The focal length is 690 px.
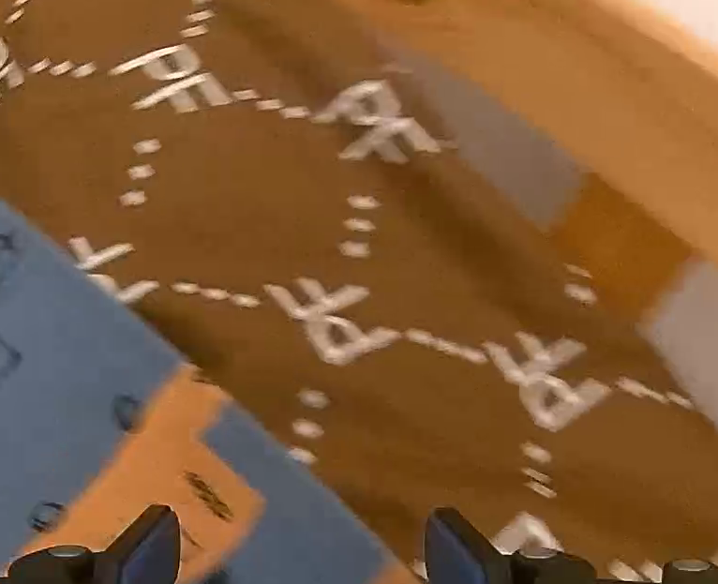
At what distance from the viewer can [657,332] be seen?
0.227 metres

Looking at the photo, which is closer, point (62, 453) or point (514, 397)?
point (62, 453)

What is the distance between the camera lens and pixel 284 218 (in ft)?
0.729

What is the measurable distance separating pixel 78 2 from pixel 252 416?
0.178 m

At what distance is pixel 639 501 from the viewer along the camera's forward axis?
0.183 meters

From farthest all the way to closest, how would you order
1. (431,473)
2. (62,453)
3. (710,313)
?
(710,313), (431,473), (62,453)

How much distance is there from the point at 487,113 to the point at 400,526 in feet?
0.483

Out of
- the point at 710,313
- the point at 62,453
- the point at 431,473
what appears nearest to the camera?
the point at 62,453

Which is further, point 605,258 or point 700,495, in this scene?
point 605,258

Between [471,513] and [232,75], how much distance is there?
165mm

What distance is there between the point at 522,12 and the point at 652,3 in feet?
0.245

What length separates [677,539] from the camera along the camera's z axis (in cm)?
17.3

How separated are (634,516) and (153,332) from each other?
14.9 cm

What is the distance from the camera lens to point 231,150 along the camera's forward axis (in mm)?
228

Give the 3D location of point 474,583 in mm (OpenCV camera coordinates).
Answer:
(17, 42, 95)

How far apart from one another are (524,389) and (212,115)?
0.136 m

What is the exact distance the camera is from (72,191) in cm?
22.0

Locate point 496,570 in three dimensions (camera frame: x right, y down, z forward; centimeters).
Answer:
(2.0, 4.0, 9.4)

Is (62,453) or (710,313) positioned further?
(710,313)

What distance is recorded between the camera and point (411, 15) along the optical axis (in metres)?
0.251

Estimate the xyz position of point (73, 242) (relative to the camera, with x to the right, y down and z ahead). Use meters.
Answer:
(-0.092, -0.017, 0.215)

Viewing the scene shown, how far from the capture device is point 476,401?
20.3 centimetres

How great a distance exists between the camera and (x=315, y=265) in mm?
217
